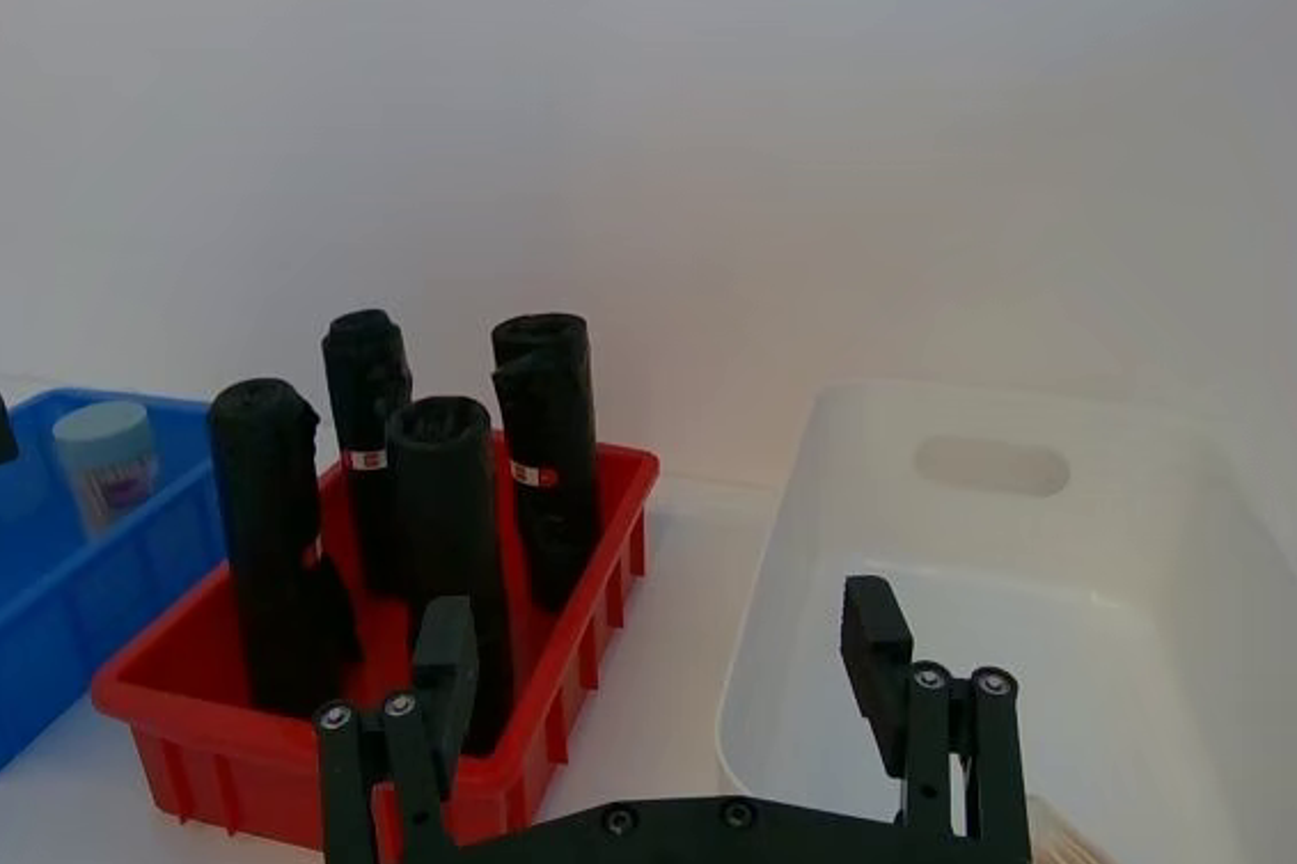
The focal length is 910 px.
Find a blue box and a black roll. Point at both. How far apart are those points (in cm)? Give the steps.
Blue box: pixel (24, 601), depth ≈ 39.7 cm
Black roll: pixel (541, 349), depth ≈ 42.7 cm
Offset across the image ≈ 25.3 cm
Depth offset = 42.7 − 39.7 = 3.0 cm
Distance = √(offset across the image² + depth offset²) = √(25.3² + 3.0²) = 25.5 cm
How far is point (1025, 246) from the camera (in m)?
0.506
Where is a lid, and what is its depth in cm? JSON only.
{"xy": [108, 434], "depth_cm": 51.2}
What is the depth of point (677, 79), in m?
0.527
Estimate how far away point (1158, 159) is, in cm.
47.0
